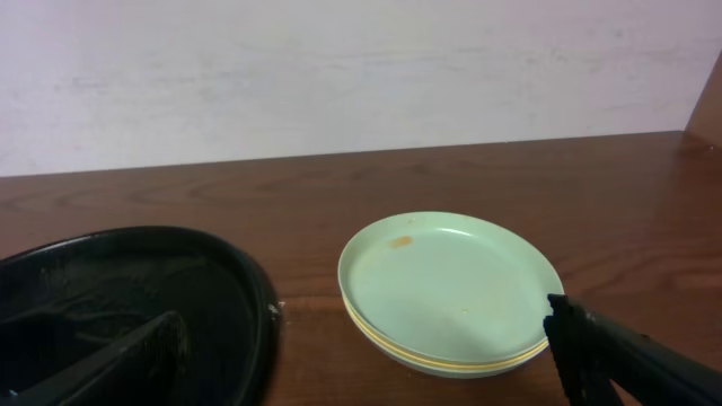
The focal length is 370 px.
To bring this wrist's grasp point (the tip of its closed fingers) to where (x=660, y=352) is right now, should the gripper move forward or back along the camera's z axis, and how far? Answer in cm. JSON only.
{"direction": "back", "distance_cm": 3.0}

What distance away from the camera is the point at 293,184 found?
538 millimetres

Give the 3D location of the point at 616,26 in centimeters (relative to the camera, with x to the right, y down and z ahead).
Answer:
(38.5, -26.1, 54.0)

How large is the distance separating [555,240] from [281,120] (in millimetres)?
427

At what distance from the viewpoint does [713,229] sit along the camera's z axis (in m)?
0.39

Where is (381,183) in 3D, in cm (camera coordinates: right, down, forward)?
(3.4, -2.6, 52.3)

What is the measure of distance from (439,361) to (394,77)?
0.43m

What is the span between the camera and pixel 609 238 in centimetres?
38.6

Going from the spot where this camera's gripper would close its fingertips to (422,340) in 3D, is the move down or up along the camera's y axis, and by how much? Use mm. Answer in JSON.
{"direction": "down", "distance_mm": 73}

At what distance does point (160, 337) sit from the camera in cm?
8.4

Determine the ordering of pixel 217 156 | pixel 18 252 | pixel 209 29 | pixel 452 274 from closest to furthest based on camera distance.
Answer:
pixel 452 274 < pixel 18 252 < pixel 209 29 < pixel 217 156

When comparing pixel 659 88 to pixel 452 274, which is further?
pixel 659 88

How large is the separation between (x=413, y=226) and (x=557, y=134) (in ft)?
1.30

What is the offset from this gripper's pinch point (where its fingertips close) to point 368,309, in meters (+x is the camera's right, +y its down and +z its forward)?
(0.009, 0.057, 0.217)

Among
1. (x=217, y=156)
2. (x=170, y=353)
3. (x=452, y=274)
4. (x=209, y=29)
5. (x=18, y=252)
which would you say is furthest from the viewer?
(x=217, y=156)

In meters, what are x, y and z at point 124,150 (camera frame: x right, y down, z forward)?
(-0.389, -0.085, 0.606)

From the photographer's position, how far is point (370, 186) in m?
0.52

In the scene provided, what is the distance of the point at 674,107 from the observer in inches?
23.93

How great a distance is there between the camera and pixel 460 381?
257mm

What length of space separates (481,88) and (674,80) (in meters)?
0.31

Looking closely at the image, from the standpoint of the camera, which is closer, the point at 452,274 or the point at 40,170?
the point at 452,274

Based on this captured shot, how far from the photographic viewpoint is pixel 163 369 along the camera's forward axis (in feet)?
0.28

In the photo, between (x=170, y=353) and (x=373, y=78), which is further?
(x=373, y=78)

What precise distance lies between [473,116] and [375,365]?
459 millimetres

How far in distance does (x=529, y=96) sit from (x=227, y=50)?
475 millimetres

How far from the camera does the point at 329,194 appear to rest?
0.51 m

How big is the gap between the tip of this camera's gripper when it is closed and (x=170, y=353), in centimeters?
4.6
